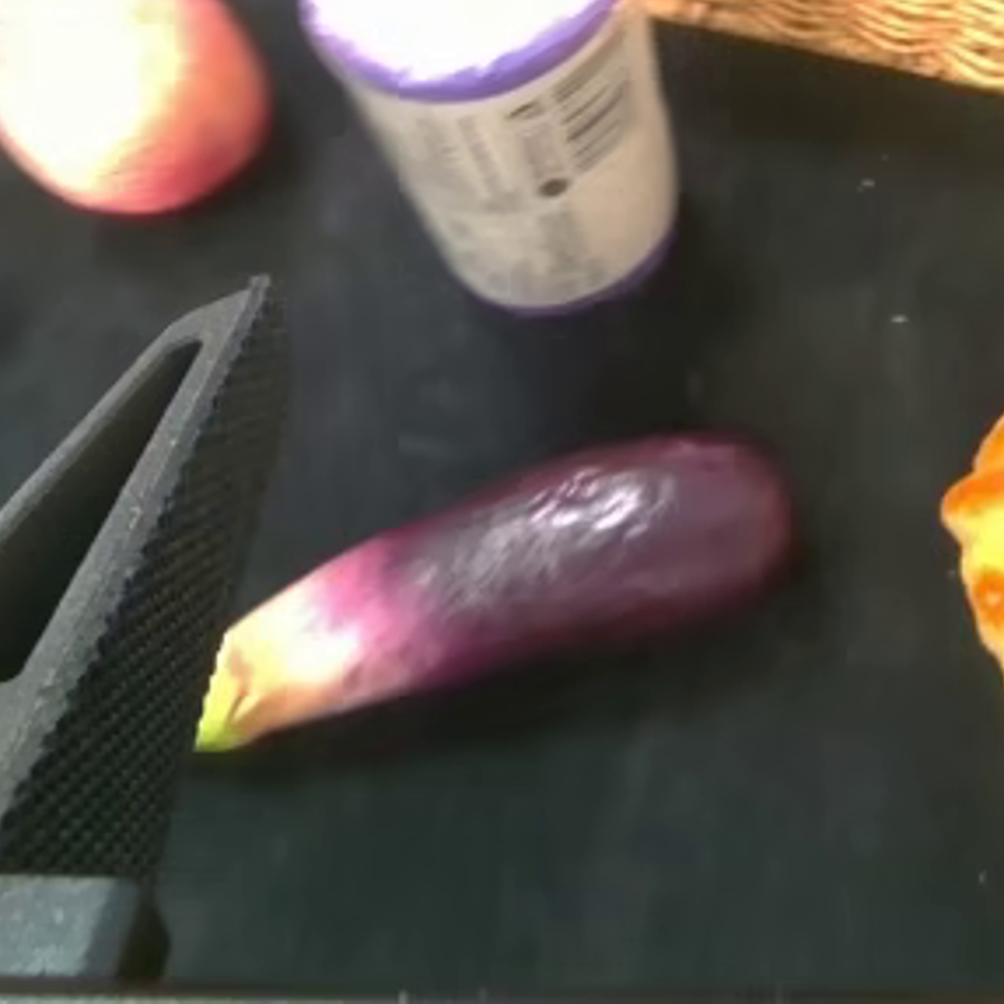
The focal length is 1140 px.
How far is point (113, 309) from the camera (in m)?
0.33
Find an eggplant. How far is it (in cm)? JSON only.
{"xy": [502, 578], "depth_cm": 25.1}
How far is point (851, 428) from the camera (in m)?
0.29
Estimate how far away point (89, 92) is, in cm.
29.0
